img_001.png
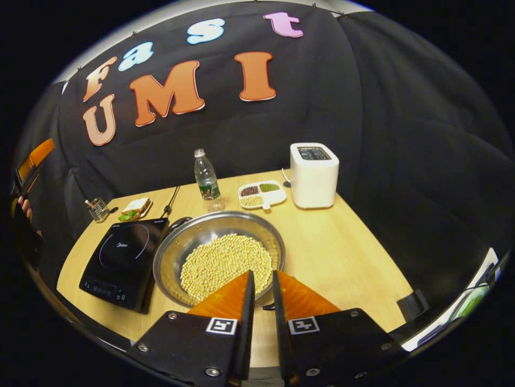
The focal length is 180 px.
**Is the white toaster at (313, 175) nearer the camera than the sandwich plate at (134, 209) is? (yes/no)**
Yes.

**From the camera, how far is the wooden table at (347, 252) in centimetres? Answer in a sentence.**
In this image, the depth of the wooden table at (347, 252) is roughly 32.5 cm.

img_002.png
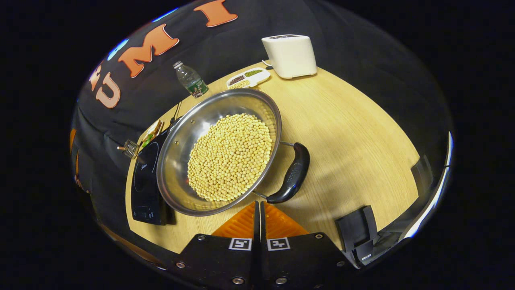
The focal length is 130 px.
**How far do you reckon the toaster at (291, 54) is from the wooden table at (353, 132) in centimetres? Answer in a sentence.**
The segment joining the toaster at (291, 54) and the wooden table at (353, 132) has a length of 27.5 cm.

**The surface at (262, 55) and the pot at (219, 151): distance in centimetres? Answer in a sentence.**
Measured point to point, the surface at (262, 55) and the pot at (219, 151) are 69.0 cm apart.

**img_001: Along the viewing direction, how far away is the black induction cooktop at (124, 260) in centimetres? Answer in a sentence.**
The depth of the black induction cooktop at (124, 260) is 30.9 cm.

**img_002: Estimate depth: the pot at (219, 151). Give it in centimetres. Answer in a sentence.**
In camera coordinates, the pot at (219, 151) has a depth of 23.3 cm.

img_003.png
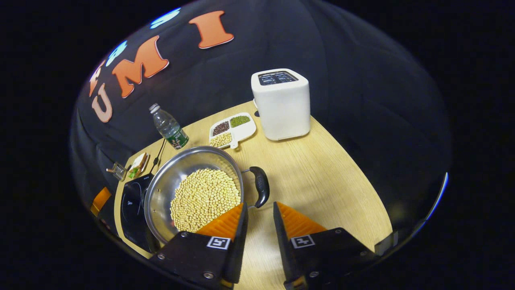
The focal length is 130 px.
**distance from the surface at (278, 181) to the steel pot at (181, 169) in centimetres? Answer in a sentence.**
In the real scene, the surface at (278, 181) and the steel pot at (181, 169) are separated by 25.1 cm, point to point.

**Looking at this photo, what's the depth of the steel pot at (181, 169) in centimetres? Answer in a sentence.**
In camera coordinates, the steel pot at (181, 169) has a depth of 29.6 cm.

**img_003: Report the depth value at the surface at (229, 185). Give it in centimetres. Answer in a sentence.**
Seen from the camera, the surface at (229, 185) lies at a depth of 24.9 cm.

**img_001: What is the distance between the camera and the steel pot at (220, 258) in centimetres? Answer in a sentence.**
Measured from the camera, the steel pot at (220, 258) is 33.3 cm away.

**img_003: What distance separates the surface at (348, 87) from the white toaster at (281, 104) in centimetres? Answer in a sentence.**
From the surface at (348, 87) to the white toaster at (281, 104) it is 47.2 cm.

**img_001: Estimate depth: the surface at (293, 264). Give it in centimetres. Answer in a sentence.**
The depth of the surface at (293, 264) is 32.4 cm.

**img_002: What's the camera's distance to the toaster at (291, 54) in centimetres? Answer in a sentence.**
The camera is separated from the toaster at (291, 54) by 25.2 cm.

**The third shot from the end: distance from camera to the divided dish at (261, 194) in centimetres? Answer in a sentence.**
The range from the camera to the divided dish at (261, 194) is 59.0 cm.

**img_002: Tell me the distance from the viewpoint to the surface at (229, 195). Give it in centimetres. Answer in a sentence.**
As far as I can tell, the surface at (229, 195) is 17.7 cm from the camera.

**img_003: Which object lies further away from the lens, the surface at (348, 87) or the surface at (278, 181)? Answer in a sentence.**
Of the surface at (348, 87) and the surface at (278, 181), the one farther from the camera is the surface at (348, 87).

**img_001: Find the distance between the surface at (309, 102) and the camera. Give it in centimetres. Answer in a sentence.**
From the lens, the surface at (309, 102) is about 68.7 cm away.

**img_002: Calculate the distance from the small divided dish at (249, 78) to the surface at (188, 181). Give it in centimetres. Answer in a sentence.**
The straight-line distance between the small divided dish at (249, 78) and the surface at (188, 181) is 42.2 cm.

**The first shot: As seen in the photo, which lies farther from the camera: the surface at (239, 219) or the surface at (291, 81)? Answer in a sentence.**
Checking the surface at (239, 219) against the surface at (291, 81), the farther from the camera turns out to be the surface at (291, 81).

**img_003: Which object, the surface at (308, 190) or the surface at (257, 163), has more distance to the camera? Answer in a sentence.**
Of the two, the surface at (308, 190) and the surface at (257, 163), the farther is the surface at (257, 163).

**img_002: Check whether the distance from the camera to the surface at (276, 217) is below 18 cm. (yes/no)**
Yes.

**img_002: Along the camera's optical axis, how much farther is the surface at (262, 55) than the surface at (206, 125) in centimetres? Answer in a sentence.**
The surface at (262, 55) sits deeper in the scene than the surface at (206, 125), by 27.1 cm.

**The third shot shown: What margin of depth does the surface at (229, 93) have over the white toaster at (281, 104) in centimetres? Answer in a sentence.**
The front-to-back separation from the white toaster at (281, 104) back to the surface at (229, 93) is 35.1 cm.

